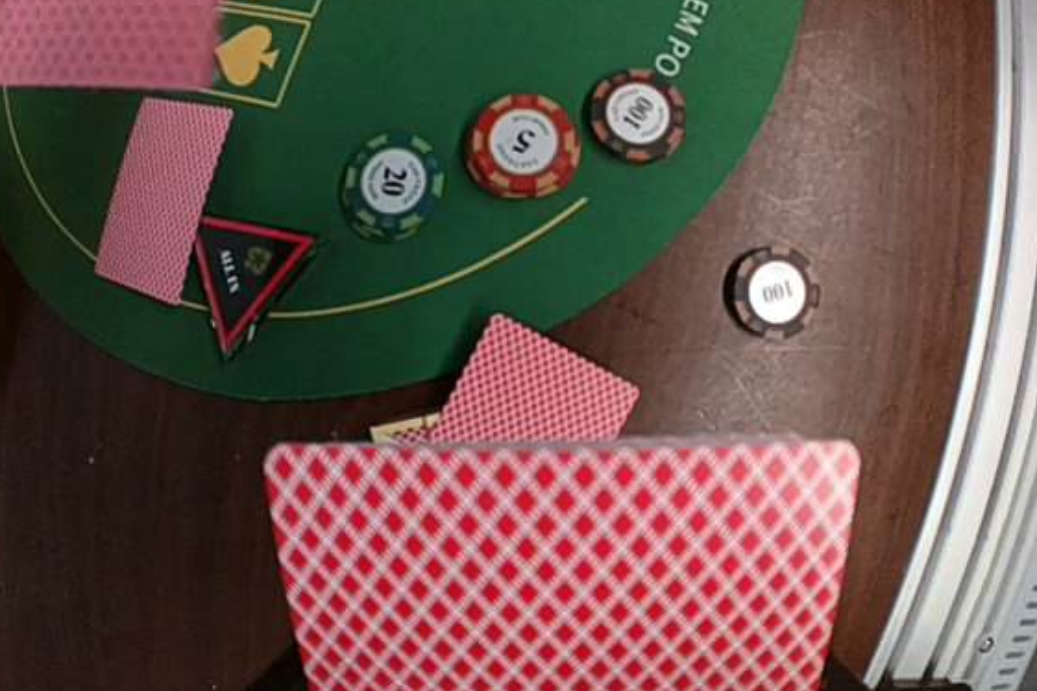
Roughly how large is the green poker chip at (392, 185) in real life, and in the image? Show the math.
Actual span ≈ 4.3 cm
Opposite edges: (392, 135), (392, 241)
Span in pixels = 241 − 135 = 106 px
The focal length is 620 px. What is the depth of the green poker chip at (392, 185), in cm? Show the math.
Distance from the camera = focal length × actual span / span in pixels = 620 × 4.3 / 106 = 25.2 cm
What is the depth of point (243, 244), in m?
0.24
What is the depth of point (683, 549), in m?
0.06
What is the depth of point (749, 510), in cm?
5.9
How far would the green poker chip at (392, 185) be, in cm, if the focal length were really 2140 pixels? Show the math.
Distance from the camera = focal length × actual span / span in pixels = 2140 × 4.3 / 106 = 86.8 cm
